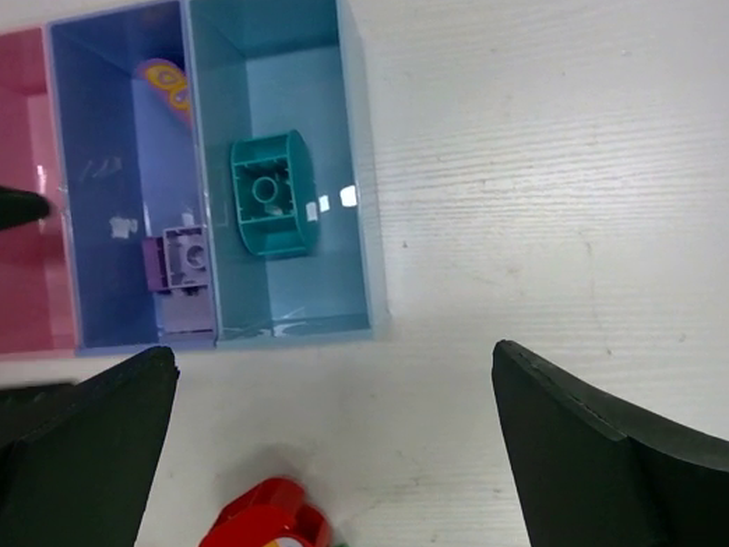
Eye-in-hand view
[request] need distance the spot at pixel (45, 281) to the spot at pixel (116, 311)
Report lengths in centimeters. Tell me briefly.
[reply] Best guess: 8.6 cm.
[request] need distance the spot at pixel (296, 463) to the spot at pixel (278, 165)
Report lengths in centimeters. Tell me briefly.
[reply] Best guess: 17.5 cm.
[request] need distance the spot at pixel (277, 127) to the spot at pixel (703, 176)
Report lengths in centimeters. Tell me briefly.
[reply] Best guess: 23.3 cm.
